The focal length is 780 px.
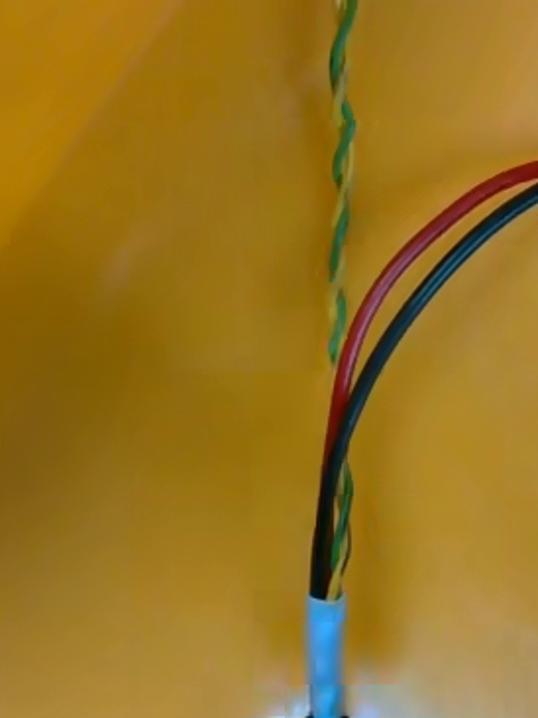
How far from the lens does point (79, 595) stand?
116mm

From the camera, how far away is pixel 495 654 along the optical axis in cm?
11.2

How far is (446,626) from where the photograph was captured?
111mm

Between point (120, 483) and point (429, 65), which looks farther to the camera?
point (120, 483)

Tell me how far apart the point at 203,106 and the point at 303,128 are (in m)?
0.01

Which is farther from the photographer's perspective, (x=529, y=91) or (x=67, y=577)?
(x=67, y=577)

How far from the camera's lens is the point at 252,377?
0.10m

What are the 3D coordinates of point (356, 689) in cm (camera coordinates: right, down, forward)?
(1.3, 5.0, 11.6)

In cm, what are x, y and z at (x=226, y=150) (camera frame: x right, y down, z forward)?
(-0.5, -2.5, 9.5)

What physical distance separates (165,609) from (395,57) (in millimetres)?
82

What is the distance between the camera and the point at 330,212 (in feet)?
0.32

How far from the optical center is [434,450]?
0.10 metres

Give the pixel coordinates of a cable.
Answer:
[326,646]

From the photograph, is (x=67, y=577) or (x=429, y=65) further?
(x=67, y=577)

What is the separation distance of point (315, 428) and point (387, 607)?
0.03 meters

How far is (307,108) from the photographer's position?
9.3 centimetres

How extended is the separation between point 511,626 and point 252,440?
47 mm

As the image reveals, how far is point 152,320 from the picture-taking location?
10.3 centimetres
